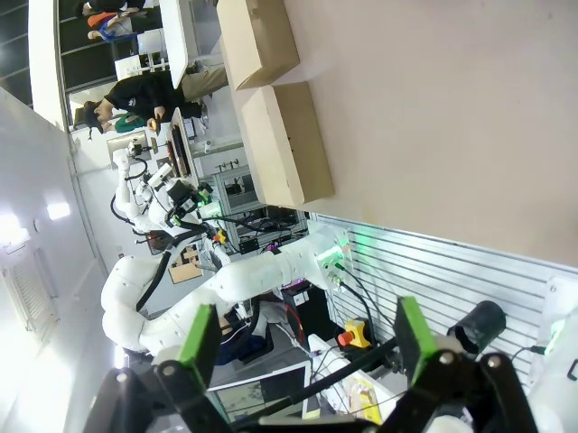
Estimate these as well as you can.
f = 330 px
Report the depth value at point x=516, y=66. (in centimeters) about 25.3 cm
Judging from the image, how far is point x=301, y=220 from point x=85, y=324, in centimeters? about 297.0 cm
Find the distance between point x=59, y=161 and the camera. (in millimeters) about 4178 mm
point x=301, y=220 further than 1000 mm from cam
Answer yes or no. yes
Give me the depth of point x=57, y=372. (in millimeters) about 2098 mm
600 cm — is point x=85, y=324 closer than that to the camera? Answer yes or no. yes
